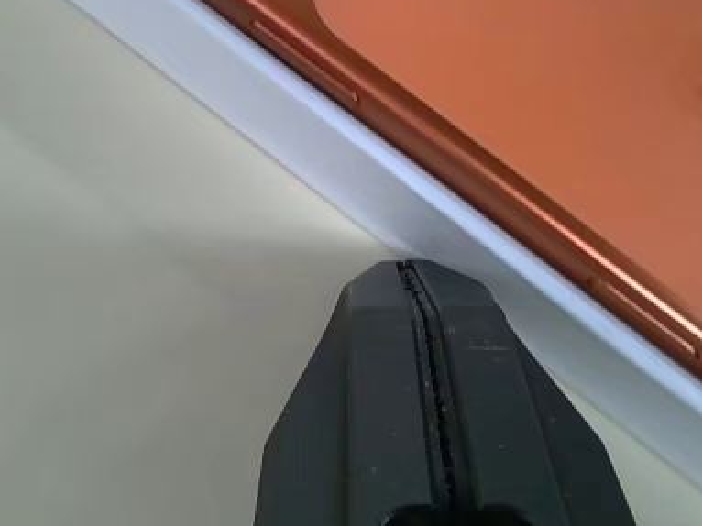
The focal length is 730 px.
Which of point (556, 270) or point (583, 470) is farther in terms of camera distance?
point (556, 270)

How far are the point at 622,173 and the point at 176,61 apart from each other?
0.060 m

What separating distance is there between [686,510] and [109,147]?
0.096 m

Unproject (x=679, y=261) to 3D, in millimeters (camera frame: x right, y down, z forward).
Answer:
(40, 0, 88)

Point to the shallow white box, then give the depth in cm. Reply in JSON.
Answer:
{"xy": [303, 154], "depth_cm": 9.6}

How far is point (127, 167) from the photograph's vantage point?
9.8 cm

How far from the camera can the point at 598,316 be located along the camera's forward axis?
0.290 ft

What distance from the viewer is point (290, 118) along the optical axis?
91 millimetres

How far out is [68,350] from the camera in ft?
0.301

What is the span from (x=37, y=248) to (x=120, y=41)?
0.106ft

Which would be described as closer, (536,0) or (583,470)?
(583,470)

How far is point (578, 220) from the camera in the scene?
0.282 feet

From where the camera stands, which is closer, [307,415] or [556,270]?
[307,415]

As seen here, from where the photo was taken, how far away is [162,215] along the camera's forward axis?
0.098 m

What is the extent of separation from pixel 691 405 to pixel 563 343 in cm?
1.7

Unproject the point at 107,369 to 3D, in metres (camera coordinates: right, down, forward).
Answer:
(-0.031, 0.014, 0.092)

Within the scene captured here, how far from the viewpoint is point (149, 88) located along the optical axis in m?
0.101

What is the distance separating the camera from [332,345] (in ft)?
0.247
